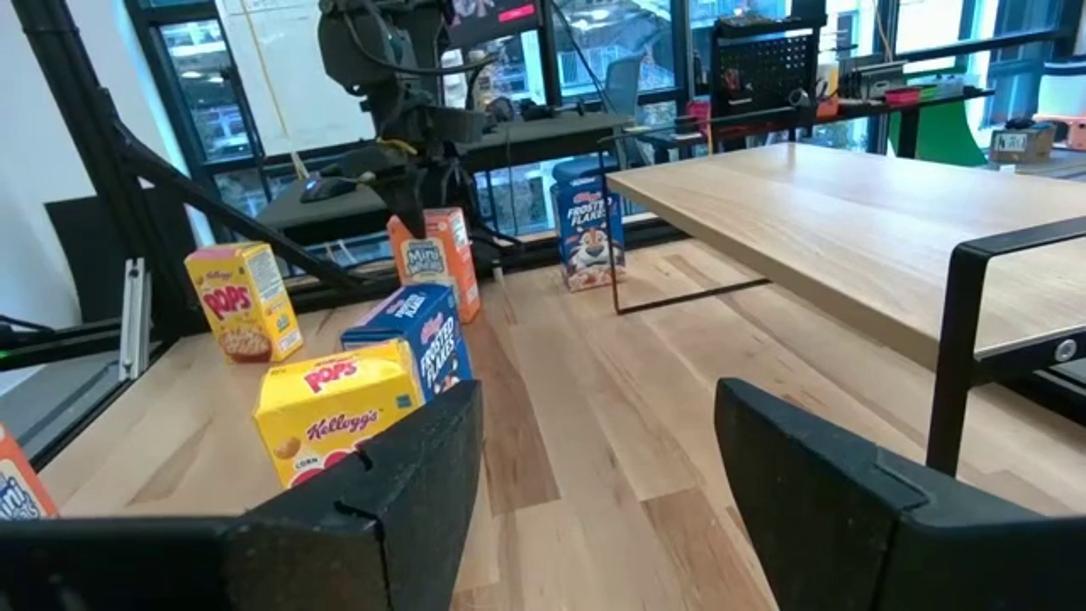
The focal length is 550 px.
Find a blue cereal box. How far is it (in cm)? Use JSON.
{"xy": [582, 219], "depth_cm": 64.2}
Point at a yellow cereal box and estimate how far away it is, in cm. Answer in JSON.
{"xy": [235, 277], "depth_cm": 55.0}
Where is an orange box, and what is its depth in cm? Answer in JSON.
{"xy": [435, 257], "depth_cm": 58.6}
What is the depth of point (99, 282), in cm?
203.6
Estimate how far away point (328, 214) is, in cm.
105.5
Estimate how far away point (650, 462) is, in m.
0.362
